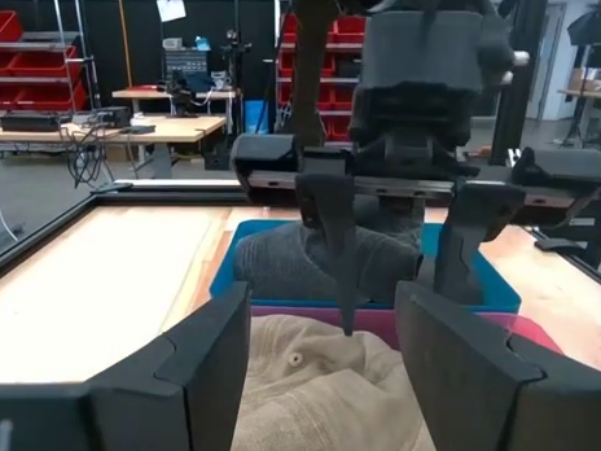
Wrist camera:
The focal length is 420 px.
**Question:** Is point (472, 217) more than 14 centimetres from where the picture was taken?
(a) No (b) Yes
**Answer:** b

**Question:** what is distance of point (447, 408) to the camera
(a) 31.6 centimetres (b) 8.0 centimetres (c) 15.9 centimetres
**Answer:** b

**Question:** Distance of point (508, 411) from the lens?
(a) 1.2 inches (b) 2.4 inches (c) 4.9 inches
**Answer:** b

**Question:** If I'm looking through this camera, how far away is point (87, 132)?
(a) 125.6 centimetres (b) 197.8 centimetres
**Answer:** b

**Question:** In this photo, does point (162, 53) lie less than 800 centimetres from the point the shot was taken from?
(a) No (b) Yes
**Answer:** b

